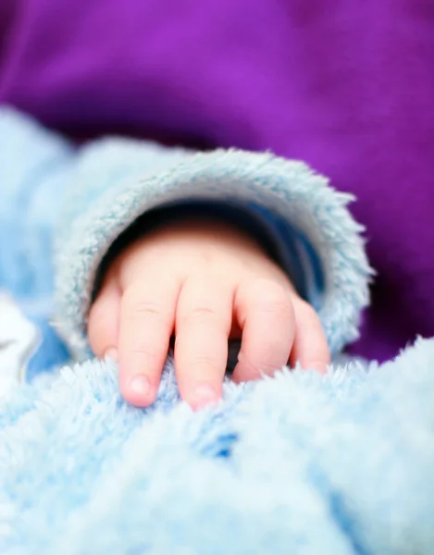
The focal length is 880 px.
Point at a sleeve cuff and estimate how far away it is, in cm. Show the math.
Position in the image: (239, 186)
Endpoints: (64, 233), (361, 239)
Size in pixels = √((361 - 64)² + (239 - 233)²) = 297 px
Actual size ≈ 7.0 cm
Distance = focal length · actual size / size in pixels = 880 · 7.0 / 297 = 20.7 cm
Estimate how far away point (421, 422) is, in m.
0.142
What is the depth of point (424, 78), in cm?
23.0
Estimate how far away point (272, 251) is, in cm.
23.3
